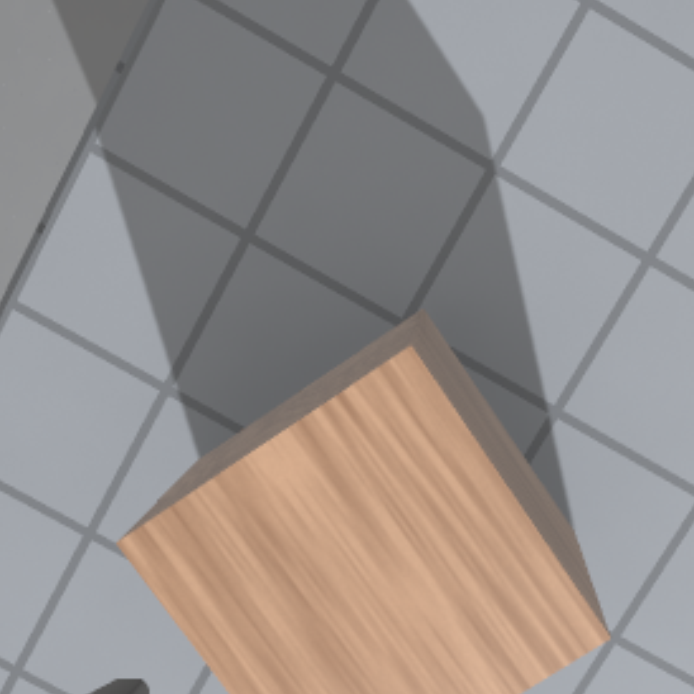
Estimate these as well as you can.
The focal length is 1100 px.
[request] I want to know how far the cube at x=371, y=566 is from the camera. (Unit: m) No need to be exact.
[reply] Roughly 0.16 m.
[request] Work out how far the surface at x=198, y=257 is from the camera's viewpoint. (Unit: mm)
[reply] Depth: 211 mm.
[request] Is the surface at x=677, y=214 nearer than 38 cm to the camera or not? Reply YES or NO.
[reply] YES
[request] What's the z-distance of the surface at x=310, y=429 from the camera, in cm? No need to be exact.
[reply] Depth: 16 cm.
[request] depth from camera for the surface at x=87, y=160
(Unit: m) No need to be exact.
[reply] Estimated at 0.21 m.
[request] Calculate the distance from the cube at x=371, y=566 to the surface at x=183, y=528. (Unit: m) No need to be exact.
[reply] It's about 0.03 m.
